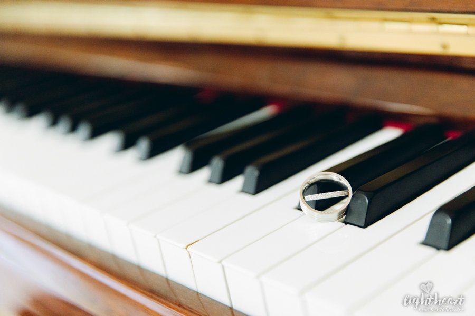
* **measured depth of the white piano key at (x=241, y=209):** 0.342 m.
* **measured depth of the black piano key at (x=382, y=159):** 0.344 m.
* **measured depth of the wedding ring at (x=325, y=196):** 0.316 m.
* **width of the white piano key at (x=241, y=209):** 0.021 m.
* **the black piano key at (x=382, y=159) physical width:** 0.011 m.
